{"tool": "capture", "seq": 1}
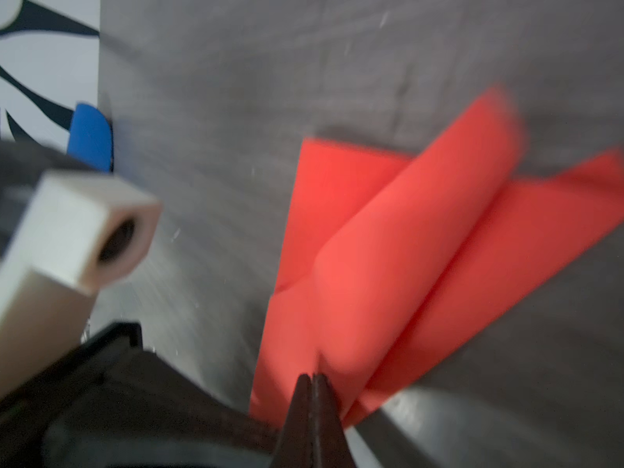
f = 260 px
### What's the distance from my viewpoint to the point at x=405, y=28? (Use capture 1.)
77 millimetres

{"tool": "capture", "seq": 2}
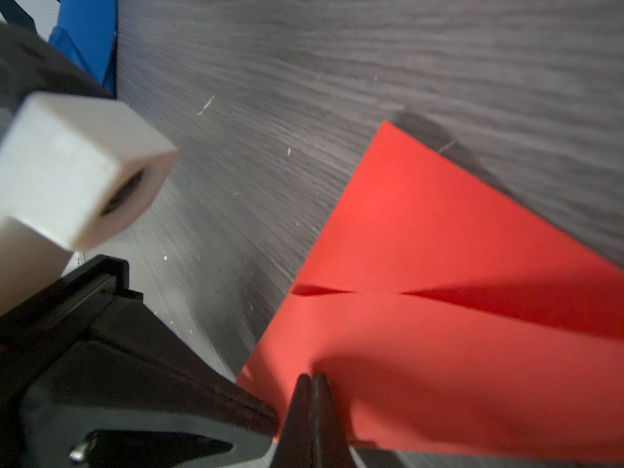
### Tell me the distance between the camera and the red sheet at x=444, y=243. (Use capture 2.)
63 millimetres

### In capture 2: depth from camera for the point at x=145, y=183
79 millimetres

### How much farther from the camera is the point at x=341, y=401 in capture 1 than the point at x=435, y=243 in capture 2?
22 millimetres

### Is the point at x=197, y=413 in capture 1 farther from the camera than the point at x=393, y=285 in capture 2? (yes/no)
yes

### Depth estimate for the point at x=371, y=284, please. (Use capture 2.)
76 millimetres

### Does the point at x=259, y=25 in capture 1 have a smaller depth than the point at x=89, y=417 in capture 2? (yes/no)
no

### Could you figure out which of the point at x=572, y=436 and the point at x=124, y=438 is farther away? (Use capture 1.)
the point at x=124, y=438

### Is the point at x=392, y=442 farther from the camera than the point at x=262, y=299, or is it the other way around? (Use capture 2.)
the point at x=262, y=299

